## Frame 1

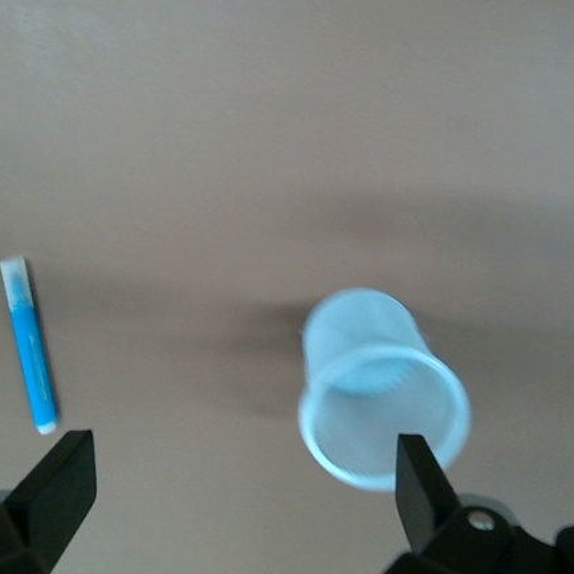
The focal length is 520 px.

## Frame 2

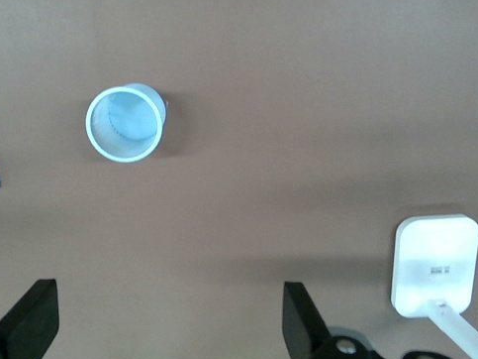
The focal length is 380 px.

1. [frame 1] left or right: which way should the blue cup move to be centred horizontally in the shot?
Left.
